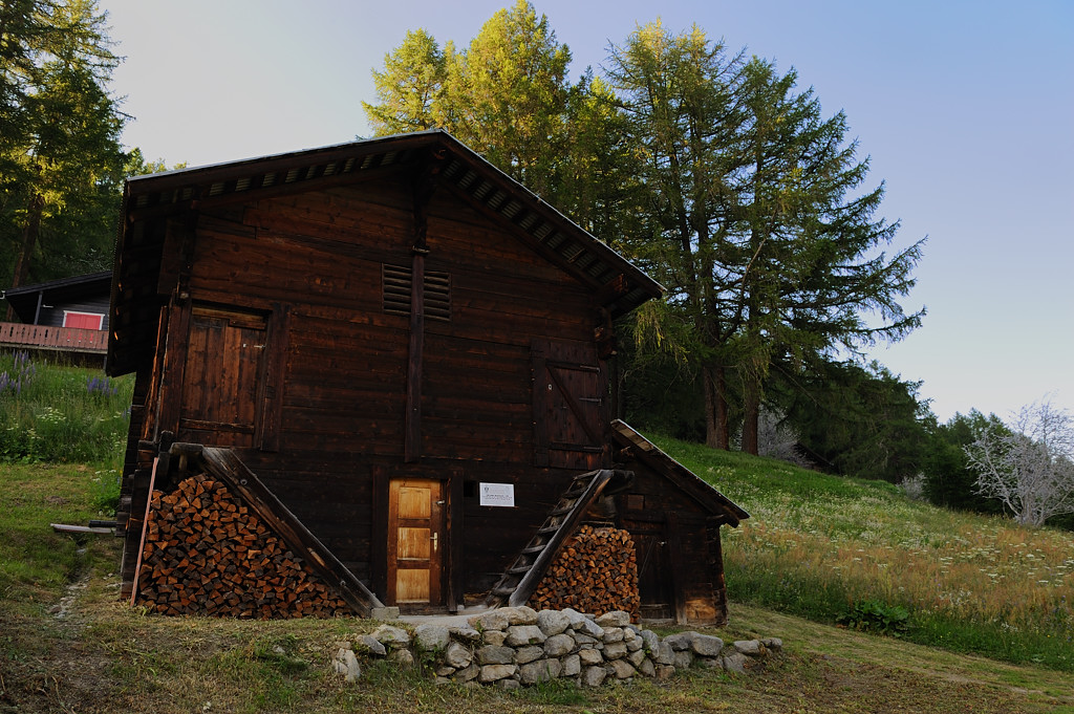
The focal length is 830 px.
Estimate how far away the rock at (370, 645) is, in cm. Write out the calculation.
Opposite edges: (355, 637), (387, 654)
Real span ≈ 37.9 cm
Span in pixels = √((387 − 355)² + (654 − 637)²) = 36 px
Distance from the camera = focal length × real span / span in pixels = 830 × 37.9 / 36 = 873.8 cm
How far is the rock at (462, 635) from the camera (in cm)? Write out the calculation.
Opposite edges: (452, 636), (479, 632)
Real span ≈ 31.9 cm
Span in pixels = √((479 − 452)² + (636 − 632)²) = 27 px
Distance from the camera = focal length × real span / span in pixels = 830 × 31.9 / 27 = 980.6 cm
